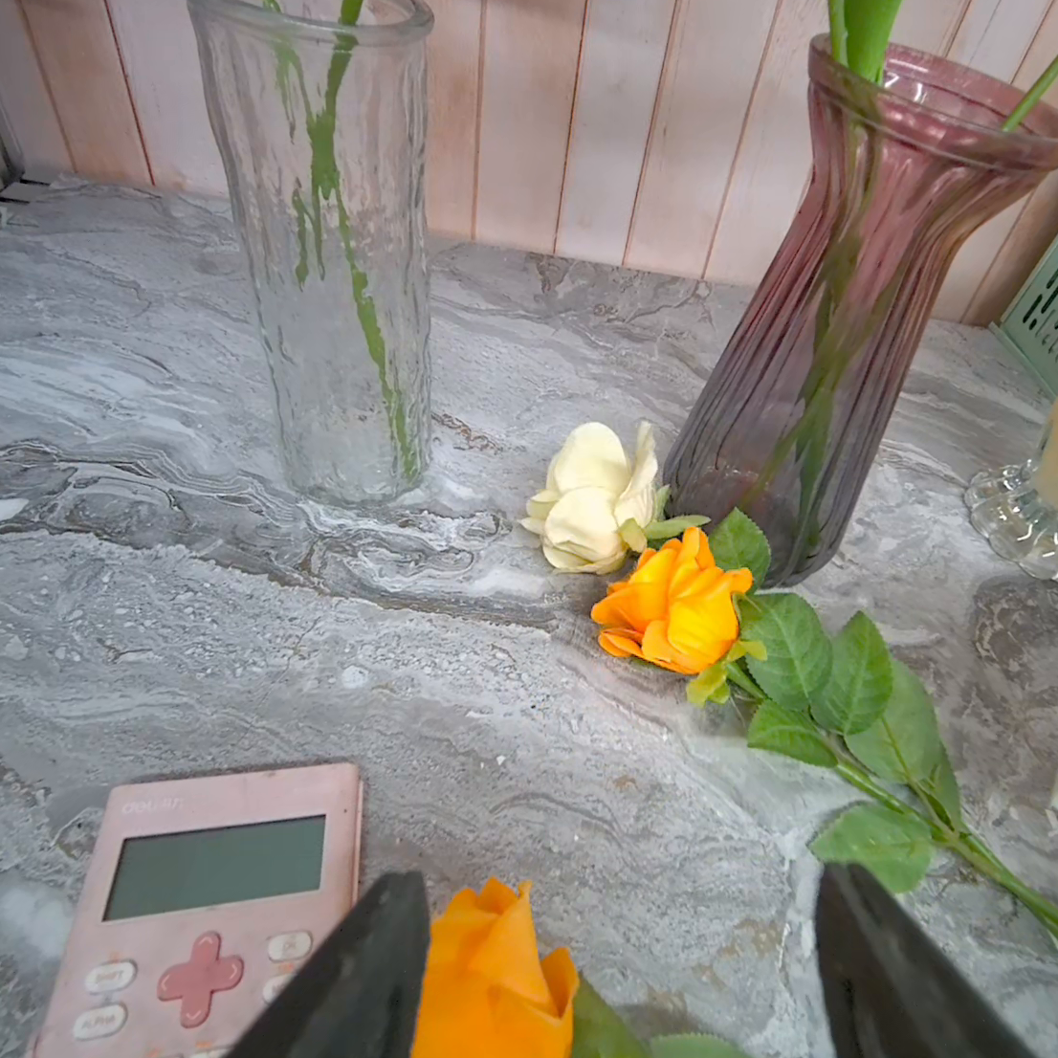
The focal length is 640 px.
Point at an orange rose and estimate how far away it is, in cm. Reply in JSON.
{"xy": [666, 613], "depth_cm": 26.8}
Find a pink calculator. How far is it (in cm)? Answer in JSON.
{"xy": [219, 884], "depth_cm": 20.1}
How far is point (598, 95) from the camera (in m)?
0.502
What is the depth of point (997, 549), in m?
0.399
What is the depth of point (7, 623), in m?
0.253
